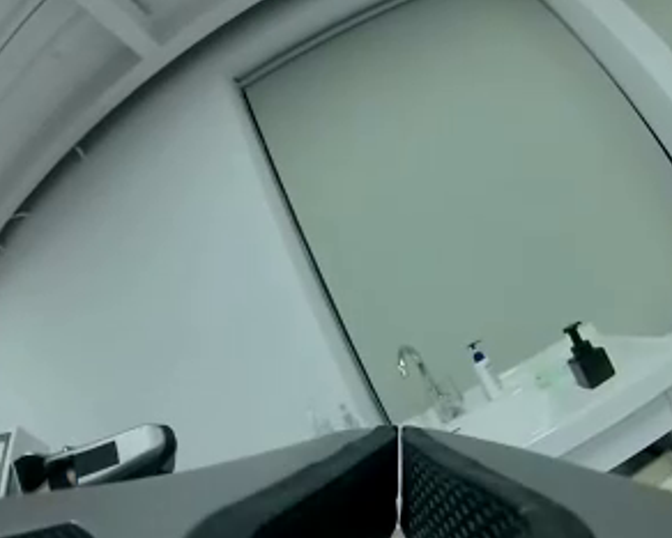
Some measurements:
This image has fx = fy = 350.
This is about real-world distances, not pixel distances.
The Euclidean distance from pixel (238, 194) to pixel (143, 10) measures 108 cm.
The actual distance between pixel (489, 231) and pixel (525, 339) is close to 42 cm.
Of pixel (525, 339) and pixel (238, 194), the shallower in depth is pixel (525, 339).
Along the camera's viewing axis, pixel (551, 104) is 115 cm out.
The range from the camera to pixel (461, 194) is 123 cm.
From where the picture was taken, pixel (334, 12) is about 146 cm away.
